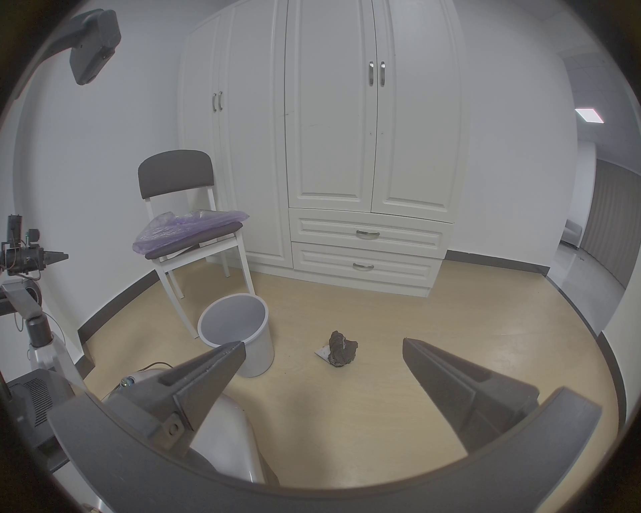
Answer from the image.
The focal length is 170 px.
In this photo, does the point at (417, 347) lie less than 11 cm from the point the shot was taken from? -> Yes.
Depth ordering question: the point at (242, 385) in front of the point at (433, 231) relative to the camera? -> Yes.
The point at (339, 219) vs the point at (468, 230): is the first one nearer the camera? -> Yes.
